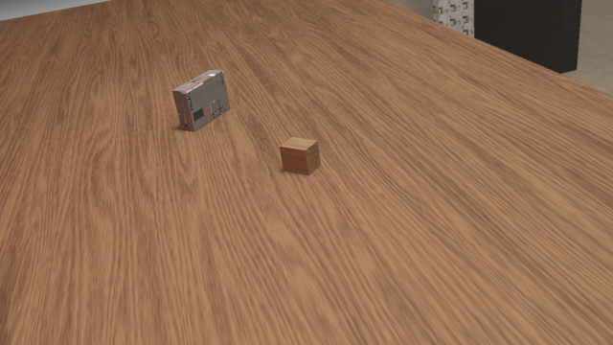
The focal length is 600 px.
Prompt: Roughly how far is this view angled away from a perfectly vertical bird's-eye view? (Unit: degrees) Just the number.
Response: 63

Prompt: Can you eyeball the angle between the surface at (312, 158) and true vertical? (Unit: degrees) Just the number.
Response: 0

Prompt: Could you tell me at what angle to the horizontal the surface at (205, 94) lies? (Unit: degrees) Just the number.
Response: 90

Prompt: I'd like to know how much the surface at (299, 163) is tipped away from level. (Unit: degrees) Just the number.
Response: 90

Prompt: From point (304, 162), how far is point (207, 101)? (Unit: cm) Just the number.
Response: 20.8

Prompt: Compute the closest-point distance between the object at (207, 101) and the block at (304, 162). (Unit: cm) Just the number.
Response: 16.5

